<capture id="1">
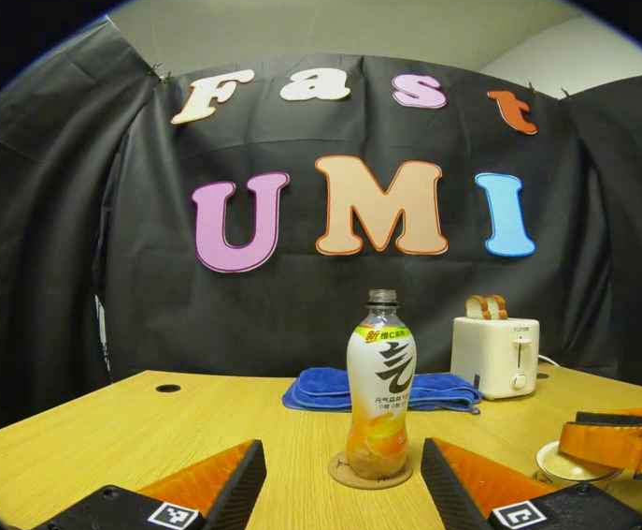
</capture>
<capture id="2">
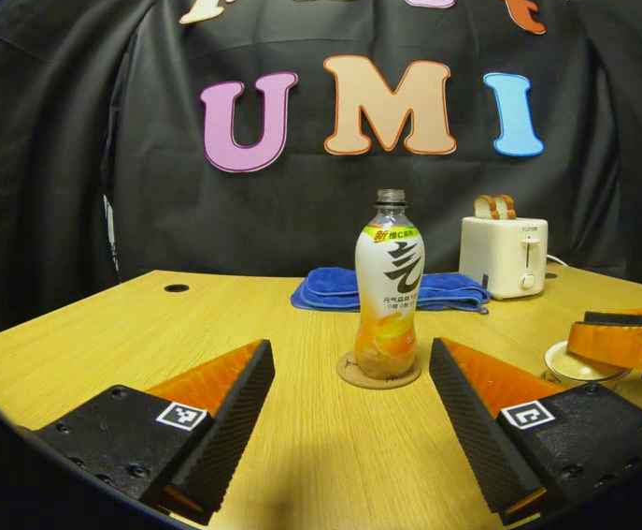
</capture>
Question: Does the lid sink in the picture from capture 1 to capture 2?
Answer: no

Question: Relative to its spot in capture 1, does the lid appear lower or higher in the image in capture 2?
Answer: higher

